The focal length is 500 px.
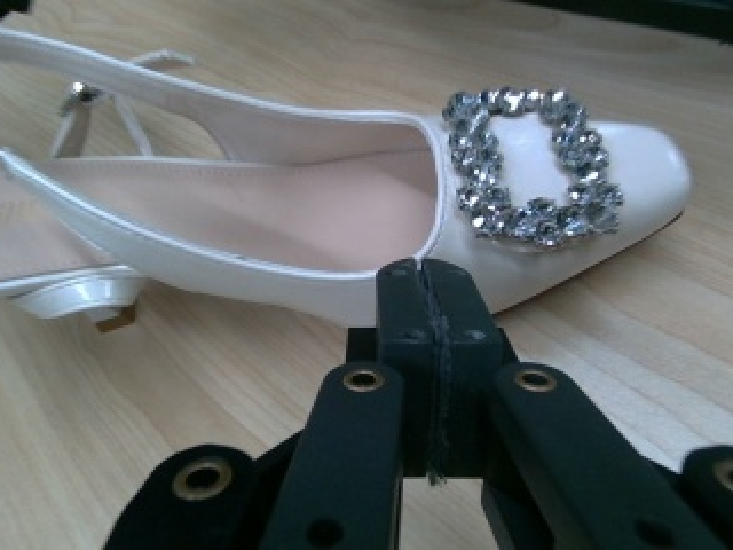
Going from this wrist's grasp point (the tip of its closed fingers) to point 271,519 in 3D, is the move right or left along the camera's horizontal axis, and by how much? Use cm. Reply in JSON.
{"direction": "left", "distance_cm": 2.1}

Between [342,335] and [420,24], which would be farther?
[420,24]

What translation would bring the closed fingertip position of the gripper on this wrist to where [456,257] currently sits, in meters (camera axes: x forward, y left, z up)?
(0.003, -0.009, 0.010)

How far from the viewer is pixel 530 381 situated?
0.072 m

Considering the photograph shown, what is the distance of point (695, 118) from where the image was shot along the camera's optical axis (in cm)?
17.1

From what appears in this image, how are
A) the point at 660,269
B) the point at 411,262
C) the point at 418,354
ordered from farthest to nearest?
the point at 660,269
the point at 411,262
the point at 418,354

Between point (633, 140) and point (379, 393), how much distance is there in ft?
0.358

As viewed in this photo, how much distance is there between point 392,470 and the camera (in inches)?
2.15

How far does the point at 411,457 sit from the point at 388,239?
0.288ft

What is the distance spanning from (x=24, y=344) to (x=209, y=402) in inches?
4.01

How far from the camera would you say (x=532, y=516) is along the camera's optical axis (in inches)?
2.53

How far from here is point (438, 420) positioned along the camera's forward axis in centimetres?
7.8

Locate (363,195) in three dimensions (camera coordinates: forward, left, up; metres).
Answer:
(0.164, 0.001, 0.026)

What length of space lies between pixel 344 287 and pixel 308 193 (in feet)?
0.202

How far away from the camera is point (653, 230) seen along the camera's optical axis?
0.138 m

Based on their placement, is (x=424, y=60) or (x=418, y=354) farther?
(x=424, y=60)

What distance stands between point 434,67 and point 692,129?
10.9cm

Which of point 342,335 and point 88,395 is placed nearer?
point 342,335

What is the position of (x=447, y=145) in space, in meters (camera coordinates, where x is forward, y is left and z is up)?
(0.135, -0.022, 0.035)

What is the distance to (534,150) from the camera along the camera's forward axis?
0.133 metres

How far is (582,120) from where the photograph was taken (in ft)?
0.437

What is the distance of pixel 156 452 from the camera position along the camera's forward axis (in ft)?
0.555

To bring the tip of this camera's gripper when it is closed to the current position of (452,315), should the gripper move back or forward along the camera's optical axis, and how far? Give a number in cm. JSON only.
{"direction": "back", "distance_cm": 3.1}

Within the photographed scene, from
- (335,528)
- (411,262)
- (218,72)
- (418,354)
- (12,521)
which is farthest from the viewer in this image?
(218,72)

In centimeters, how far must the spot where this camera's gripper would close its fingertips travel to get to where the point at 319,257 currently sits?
5.5

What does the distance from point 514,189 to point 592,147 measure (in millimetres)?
24

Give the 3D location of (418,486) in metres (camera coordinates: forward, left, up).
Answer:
(0.137, -0.014, -0.059)
